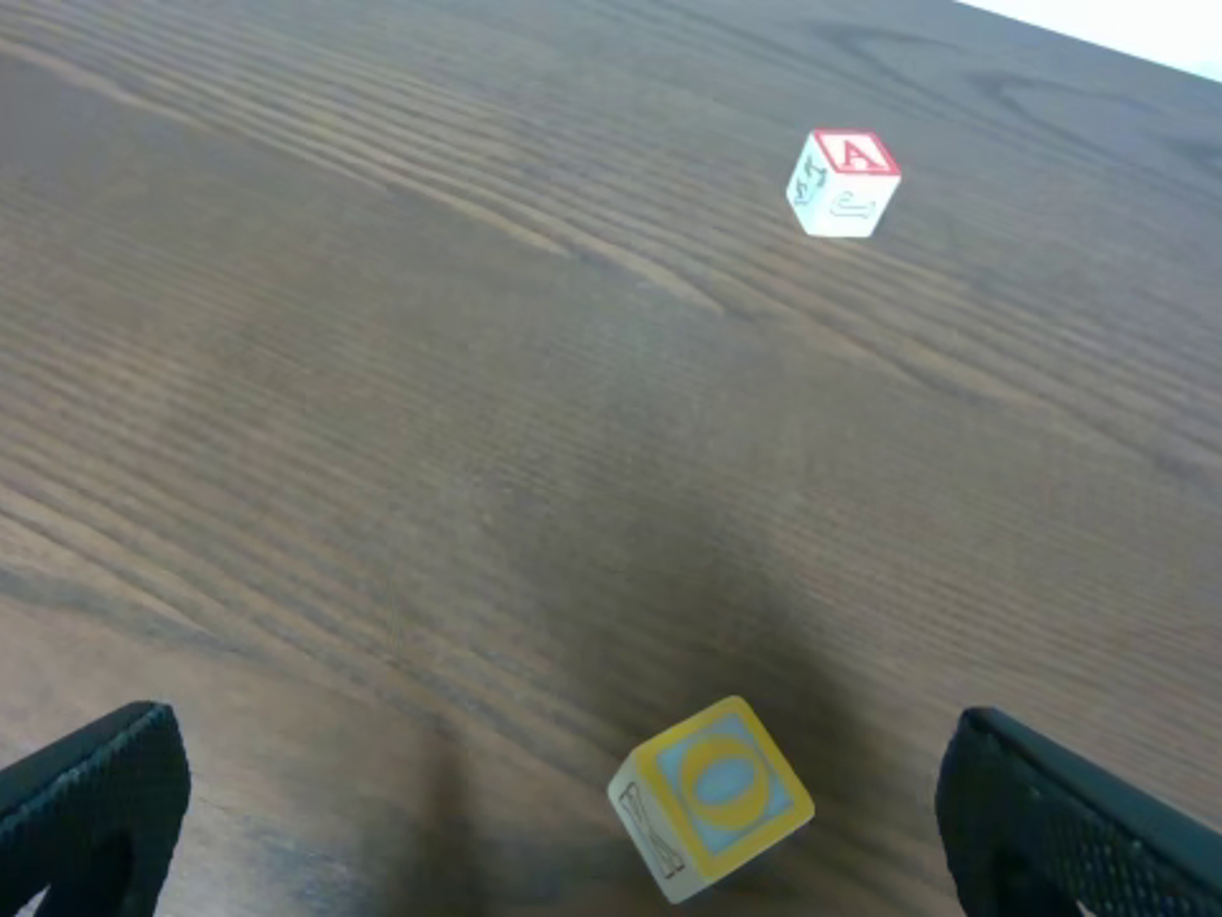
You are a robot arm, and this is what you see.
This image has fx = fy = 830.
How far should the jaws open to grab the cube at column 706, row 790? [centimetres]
3.8
